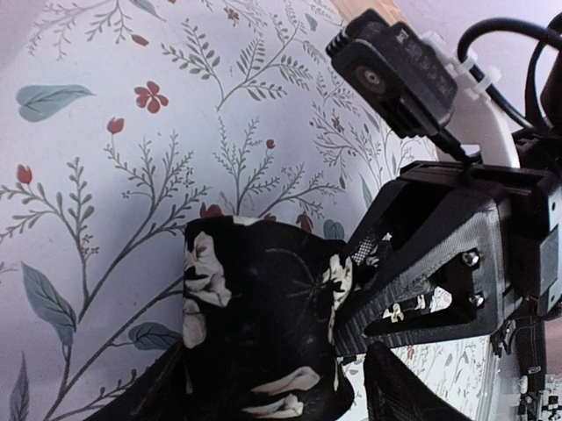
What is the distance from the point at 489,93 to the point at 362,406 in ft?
0.574

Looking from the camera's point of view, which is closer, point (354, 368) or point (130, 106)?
point (130, 106)

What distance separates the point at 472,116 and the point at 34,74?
184mm

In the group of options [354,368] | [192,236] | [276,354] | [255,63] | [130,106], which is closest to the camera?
[276,354]

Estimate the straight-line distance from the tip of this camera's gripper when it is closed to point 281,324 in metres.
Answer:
0.034

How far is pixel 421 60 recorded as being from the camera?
3.65 inches

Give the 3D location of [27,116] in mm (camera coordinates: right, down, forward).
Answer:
(-93, -33, 81)

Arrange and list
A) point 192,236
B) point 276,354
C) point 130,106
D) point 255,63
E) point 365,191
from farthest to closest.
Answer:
point 365,191
point 255,63
point 130,106
point 192,236
point 276,354

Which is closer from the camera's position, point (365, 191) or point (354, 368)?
point (354, 368)

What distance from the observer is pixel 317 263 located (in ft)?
0.259

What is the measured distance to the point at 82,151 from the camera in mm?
94

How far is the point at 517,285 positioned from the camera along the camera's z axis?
98 mm

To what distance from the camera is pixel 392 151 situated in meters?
0.277

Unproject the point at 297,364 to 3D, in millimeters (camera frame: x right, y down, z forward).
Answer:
(5, 38, 65)

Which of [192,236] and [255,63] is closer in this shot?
[192,236]

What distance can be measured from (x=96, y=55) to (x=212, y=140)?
2.75 inches

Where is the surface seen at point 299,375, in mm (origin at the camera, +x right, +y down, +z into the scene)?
(5, 41, 64)

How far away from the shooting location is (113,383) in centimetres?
7.6

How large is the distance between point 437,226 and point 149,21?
0.561ft

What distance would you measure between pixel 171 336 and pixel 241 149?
0.304 ft

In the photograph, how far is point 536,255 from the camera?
8.5cm

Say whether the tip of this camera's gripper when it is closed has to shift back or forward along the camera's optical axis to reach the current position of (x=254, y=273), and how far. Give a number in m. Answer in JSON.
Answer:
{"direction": "back", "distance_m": 0.020}

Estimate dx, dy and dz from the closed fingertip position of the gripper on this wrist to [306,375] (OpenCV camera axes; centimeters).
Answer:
(0.7, -1.1, -2.9)

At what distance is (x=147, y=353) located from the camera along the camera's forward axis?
0.290 ft

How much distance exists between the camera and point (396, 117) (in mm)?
118

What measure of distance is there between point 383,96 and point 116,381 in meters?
0.145

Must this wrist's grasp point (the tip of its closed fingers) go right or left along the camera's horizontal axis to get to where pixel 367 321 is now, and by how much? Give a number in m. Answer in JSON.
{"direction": "right", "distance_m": 0.034}
